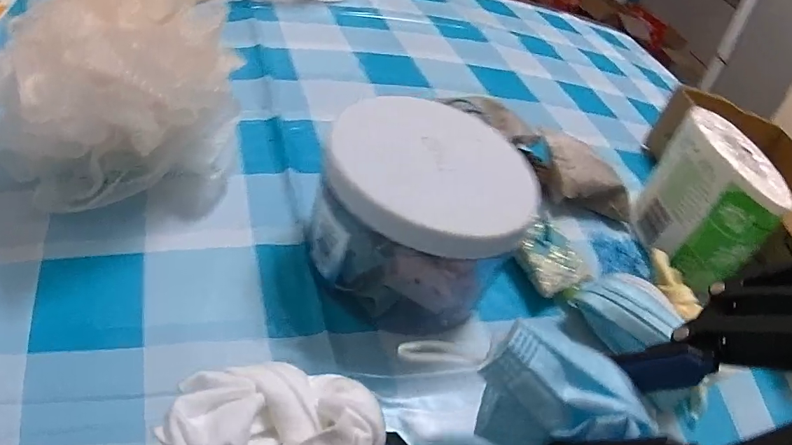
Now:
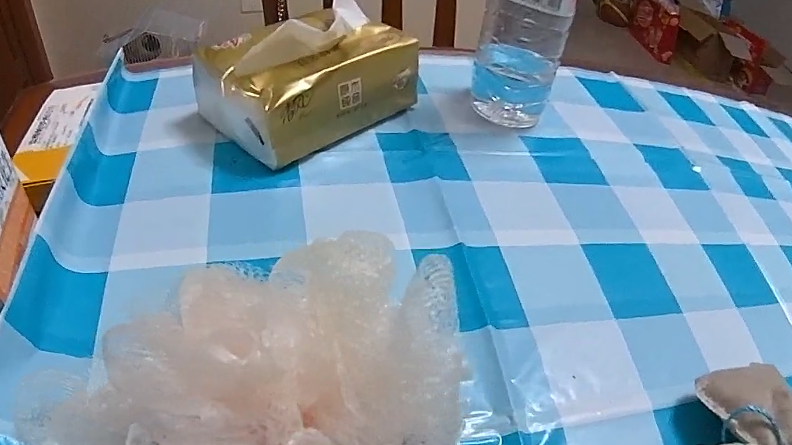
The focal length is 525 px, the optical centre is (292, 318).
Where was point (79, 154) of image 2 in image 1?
[15, 7]
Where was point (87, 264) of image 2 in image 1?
hidden
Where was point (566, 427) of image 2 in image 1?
[316, 123]
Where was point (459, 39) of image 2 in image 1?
hidden
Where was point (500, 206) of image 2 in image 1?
[296, 33]
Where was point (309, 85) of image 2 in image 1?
out of view
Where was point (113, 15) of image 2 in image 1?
out of view
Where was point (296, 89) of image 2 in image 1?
out of view
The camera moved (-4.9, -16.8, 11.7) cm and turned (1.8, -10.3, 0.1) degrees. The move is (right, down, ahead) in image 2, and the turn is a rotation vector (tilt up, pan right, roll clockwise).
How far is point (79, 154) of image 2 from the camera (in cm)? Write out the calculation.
Match in image 1: (15, 7)
Lens distortion: too large to triangulate
Estimated depth ≈ 29.8 cm
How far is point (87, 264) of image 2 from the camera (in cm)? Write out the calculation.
Match in image 1: hidden, so can't triangulate
Estimated depth ≈ 27.4 cm
